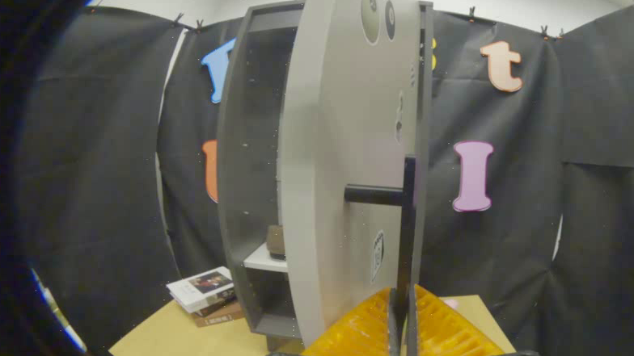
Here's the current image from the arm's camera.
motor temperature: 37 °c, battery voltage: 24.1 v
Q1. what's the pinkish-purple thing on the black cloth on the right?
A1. it's a cut-out shape that looks like a capital letter i.

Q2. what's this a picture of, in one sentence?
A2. it's a robot gripper's view of an open grey cabinet in front of black curtains decorated with colourful letters.

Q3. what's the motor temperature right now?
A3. the motor temperature is 37 °c.

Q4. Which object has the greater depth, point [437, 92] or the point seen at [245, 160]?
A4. point [437, 92]

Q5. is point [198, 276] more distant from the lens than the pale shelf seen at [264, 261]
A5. yes

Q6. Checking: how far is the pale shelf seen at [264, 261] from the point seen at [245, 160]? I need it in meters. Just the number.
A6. 0.266

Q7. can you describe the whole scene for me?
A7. a tall grey cabinet with its door open stands in the middle, with a dark bar handle on the door and a small brown item on a pale shelf inside. black cloth hangs behind it with colourful letter shapes on it, and a couple of books or boxes lie on a yellowish surface to the left. part of an orange-yellow gripper shows at the bottom.

